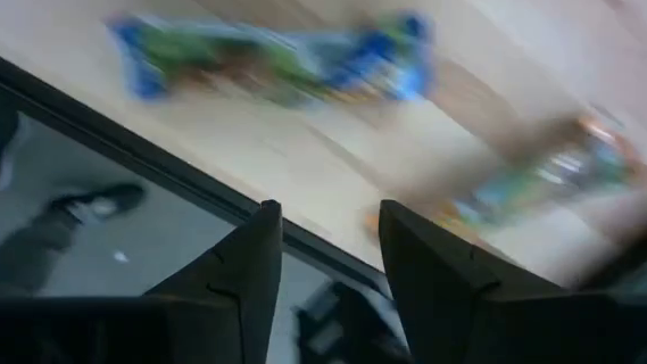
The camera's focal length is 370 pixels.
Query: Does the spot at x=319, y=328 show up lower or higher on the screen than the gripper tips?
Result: Lower
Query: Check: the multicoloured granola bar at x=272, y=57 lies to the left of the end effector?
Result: Yes
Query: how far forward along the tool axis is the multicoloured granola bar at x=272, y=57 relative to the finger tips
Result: 5.4 cm
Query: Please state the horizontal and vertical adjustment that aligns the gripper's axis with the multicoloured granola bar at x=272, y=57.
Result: 2.3 cm left, 4.1 cm up
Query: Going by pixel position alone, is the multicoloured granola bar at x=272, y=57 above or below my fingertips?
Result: Above
